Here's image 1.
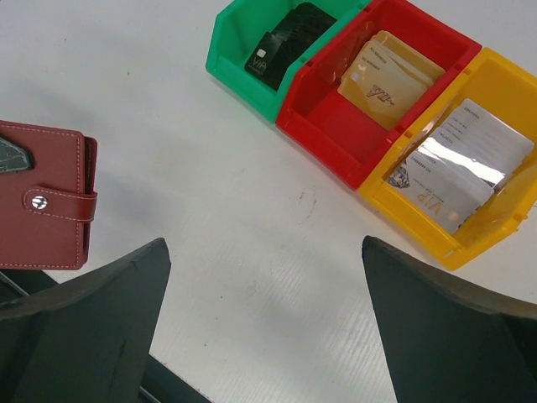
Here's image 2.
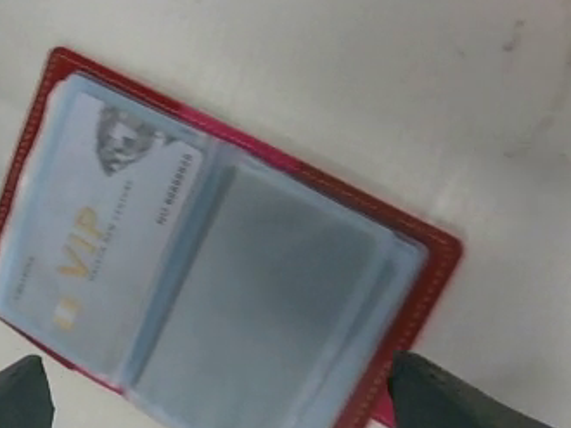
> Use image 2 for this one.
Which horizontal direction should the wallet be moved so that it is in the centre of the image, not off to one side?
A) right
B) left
A) right
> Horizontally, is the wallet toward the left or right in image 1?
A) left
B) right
A) left
